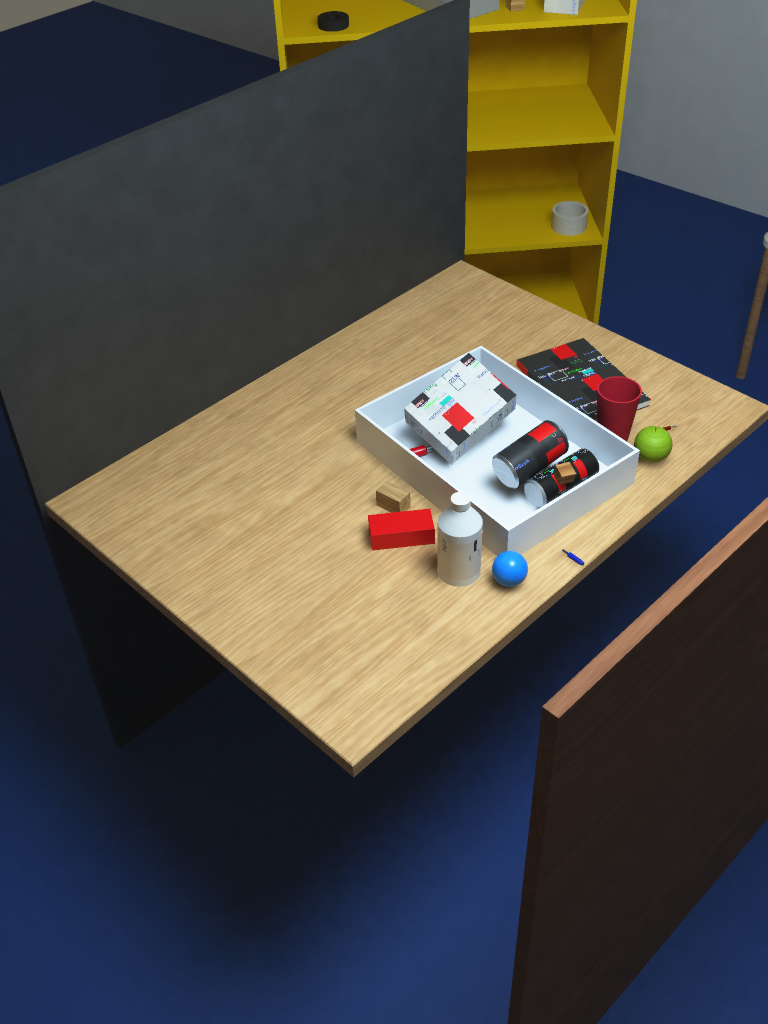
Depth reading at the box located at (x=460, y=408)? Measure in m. 1.96 m
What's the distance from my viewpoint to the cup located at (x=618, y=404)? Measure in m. 1.92 m
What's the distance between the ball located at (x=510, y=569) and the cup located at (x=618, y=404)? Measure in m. 0.39 m
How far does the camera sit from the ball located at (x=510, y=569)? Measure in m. 1.73 m
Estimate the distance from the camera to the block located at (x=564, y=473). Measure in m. 1.85 m
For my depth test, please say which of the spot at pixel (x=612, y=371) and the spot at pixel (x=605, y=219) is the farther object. the spot at pixel (x=605, y=219)
